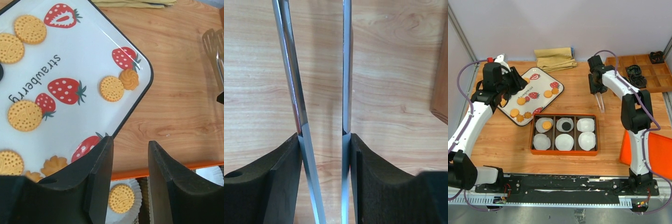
forward fingertip travel left to the strawberry-printed tray at (85, 44) = 268 mm
the strawberry-printed tray at (85, 44) offset left or right of the jaws = Left: 87 mm
